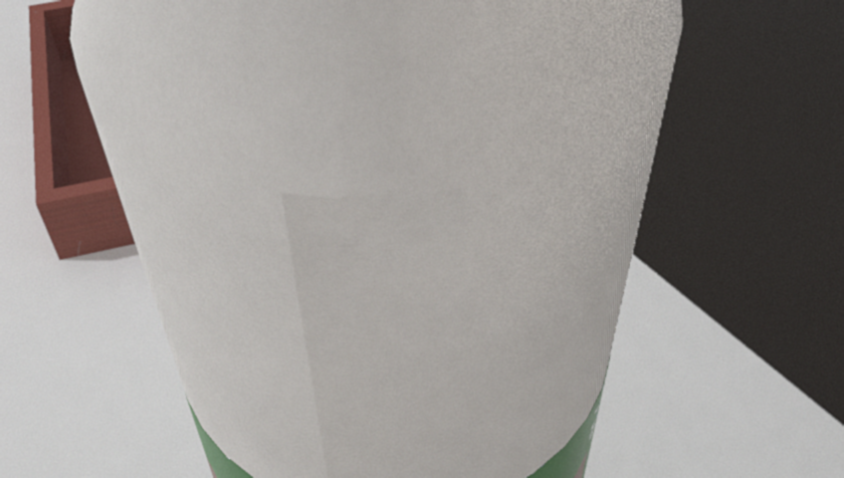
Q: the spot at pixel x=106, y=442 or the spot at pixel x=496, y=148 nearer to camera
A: the spot at pixel x=496, y=148
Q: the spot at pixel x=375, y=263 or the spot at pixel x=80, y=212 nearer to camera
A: the spot at pixel x=375, y=263
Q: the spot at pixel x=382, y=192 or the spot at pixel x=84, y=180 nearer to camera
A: the spot at pixel x=382, y=192
